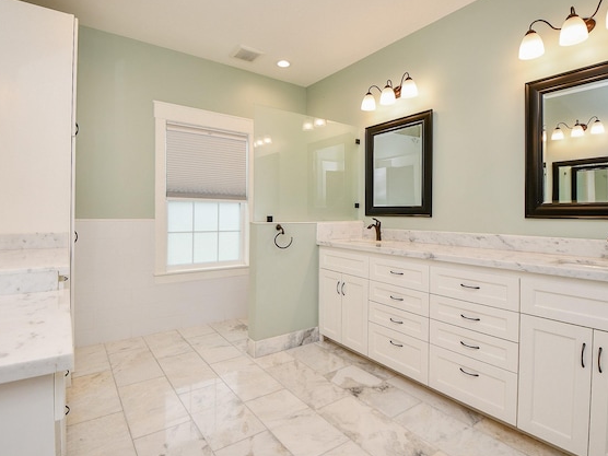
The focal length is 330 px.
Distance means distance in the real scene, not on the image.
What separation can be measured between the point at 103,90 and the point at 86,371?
2.36m

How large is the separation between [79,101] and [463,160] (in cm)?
322

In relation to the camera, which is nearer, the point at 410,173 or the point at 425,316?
the point at 425,316

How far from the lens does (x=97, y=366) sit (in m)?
2.54

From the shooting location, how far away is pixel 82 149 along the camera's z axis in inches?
113

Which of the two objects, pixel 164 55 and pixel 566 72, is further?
pixel 164 55

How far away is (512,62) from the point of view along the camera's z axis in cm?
231

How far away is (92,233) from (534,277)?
3273 mm

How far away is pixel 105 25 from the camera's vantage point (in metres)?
2.85

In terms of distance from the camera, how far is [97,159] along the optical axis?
115 inches

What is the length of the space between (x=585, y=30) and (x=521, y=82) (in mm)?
452

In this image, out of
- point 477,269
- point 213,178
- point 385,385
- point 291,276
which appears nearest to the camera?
point 477,269

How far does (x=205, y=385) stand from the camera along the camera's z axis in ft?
7.57

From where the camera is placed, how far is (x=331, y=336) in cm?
295

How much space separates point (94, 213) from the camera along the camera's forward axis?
292 cm

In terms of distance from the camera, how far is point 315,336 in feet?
10.2

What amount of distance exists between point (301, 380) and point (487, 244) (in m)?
1.66

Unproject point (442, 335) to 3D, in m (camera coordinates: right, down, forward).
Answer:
(0.86, 0.67, 2.09)

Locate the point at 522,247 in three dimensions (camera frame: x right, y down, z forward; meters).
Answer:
(1.45, 0.13, 2.24)

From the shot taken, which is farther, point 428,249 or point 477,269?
point 428,249

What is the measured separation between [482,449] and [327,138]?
8.61 feet

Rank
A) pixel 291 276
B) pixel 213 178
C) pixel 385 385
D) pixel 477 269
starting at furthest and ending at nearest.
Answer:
1. pixel 213 178
2. pixel 291 276
3. pixel 385 385
4. pixel 477 269

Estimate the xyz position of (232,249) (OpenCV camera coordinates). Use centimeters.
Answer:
(-82, 25, 380)
